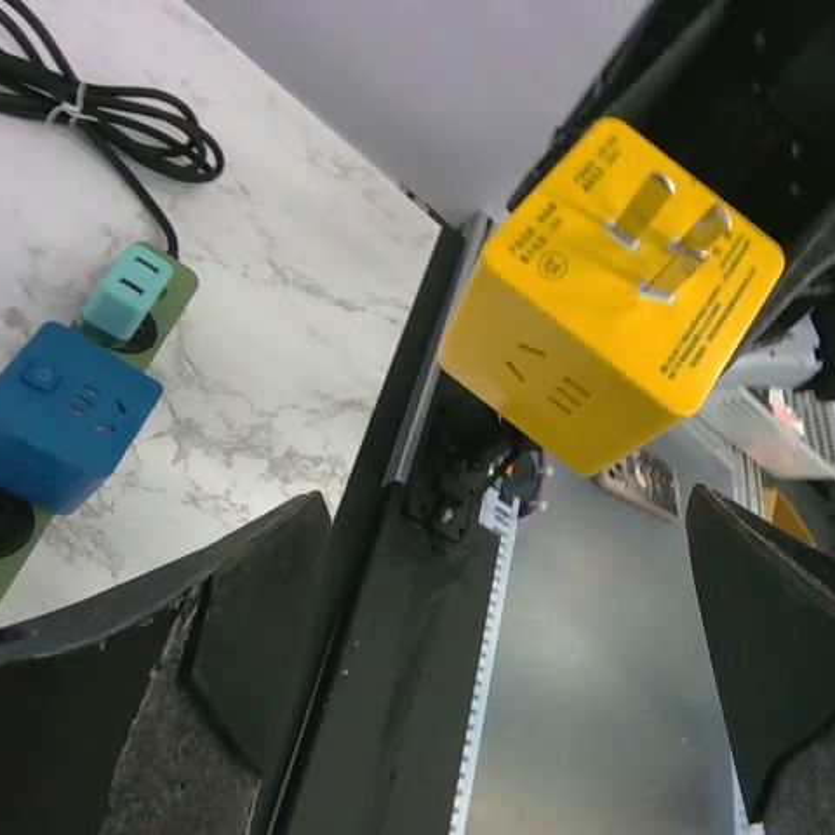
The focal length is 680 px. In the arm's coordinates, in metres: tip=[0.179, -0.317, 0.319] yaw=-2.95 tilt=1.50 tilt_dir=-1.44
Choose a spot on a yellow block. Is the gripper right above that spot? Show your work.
Yellow block: pixel (567, 334)
Spot straight below the gripper: (104, 718)
Offset right in the image ~ -0.005 m (measured parallel to the ground, though from here the point appears right of the landing spot)
Offset up in the image ~ 0.027 m
Image right, in the arm's axes = (cos(yaw), sin(yaw)) = (cos(-2.95), sin(-2.95)) = (-0.982, -0.190)
Image up, in the arm's axes = (-sin(yaw), cos(yaw)) = (0.190, -0.982)
Move = offset right * image right + offset up * image up = -0.005 * (-0.982, -0.190) + 0.027 * (0.190, -0.982) = (0.010, -0.026) m
New position = tip + move = (0.179, -0.317) + (0.010, -0.026) = (0.189, -0.343) m
Distance to move = sqrt(0.010**2 + (-0.026)**2) = 0.028 m
Lined up (within 0.02 m)? 0.028 >= 0.02, so no
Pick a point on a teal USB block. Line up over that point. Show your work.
Teal USB block: pixel (140, 277)
Spot straight below the gripper: (104, 718)
Offset right in the image ~ -0.068 m (measured parallel to the ground, though from here the point appears right of the landing spot)
Offset up in the image ~ 0.203 m
Image right, in the arm's axes = (cos(yaw), sin(yaw)) = (cos(-2.95), sin(-2.95)) = (-0.982, -0.190)
Image up, in the arm's axes = (-sin(yaw), cos(yaw)) = (0.190, -0.982)
Move = offset right * image right + offset up * image up = -0.068 * (-0.982, -0.190) + 0.203 * (0.190, -0.982) = (0.105, -0.186) m
New position = tip + move = (0.179, -0.317) + (0.105, -0.186) = (0.284, -0.503) m
Distance to move = sqrt(0.105**2 + (-0.186)**2) = 0.214 m
Lined up already (within 0.02 m)? 0.214 >= 0.02, so no
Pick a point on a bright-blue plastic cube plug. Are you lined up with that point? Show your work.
Bright-blue plastic cube plug: pixel (54, 425)
Spot straight below the gripper: (104, 718)
Offset right in the image ~ -0.075 m
Offset up in the image ~ 0.096 m
Image right, in the arm's axes = (cos(yaw), sin(yaw)) = (cos(-2.95), sin(-2.95)) = (-0.982, -0.190)
Image up, in the arm's axes = (-sin(yaw), cos(yaw)) = (0.190, -0.982)
Move = offset right * image right + offset up * image up = -0.075 * (-0.982, -0.190) + 0.096 * (0.190, -0.982) = (0.092, -0.080) m
New position = tip + move = (0.179, -0.317) + (0.092, -0.080) = (0.271, -0.397) m
Distance to move = sqrt(0.092**2 + (-0.080)**2) = 0.122 m
Lined up (within 0.02 m)? 0.122 >= 0.02, so no
